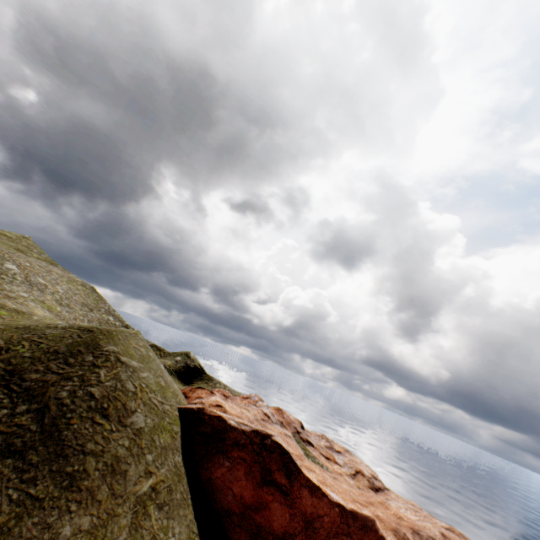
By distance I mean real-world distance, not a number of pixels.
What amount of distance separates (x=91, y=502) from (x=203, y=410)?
1142 centimetres

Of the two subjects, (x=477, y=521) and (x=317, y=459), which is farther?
(x=477, y=521)

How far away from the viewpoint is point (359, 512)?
81.8 ft

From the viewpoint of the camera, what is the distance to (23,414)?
17.0m

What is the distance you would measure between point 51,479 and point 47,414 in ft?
13.1

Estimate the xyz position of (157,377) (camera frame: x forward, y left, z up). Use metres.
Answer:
(26.45, 11.04, -10.54)

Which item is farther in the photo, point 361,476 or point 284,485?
point 361,476

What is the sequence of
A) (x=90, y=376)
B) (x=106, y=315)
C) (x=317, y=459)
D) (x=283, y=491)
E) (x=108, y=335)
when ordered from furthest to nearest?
1. (x=106, y=315)
2. (x=317, y=459)
3. (x=108, y=335)
4. (x=283, y=491)
5. (x=90, y=376)

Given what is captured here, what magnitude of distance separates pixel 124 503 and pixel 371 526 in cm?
2217

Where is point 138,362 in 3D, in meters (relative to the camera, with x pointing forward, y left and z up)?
(25.92, 12.60, -8.87)

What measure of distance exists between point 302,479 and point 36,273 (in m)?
51.0

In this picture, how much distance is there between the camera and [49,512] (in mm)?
14000

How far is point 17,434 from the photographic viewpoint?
16.0 meters

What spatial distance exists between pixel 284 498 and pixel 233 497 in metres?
4.35

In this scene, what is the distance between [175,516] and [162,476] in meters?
2.61

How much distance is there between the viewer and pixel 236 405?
109 ft

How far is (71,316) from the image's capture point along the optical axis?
44062 millimetres

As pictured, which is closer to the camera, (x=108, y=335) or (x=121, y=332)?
(x=108, y=335)

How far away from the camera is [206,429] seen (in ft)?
82.9

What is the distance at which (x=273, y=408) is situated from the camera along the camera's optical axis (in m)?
41.5

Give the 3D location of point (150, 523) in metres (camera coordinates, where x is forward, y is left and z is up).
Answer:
(16.98, 7.51, -15.95)

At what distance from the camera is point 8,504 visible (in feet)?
44.3

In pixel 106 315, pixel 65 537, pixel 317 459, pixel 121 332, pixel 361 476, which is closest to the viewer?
pixel 65 537
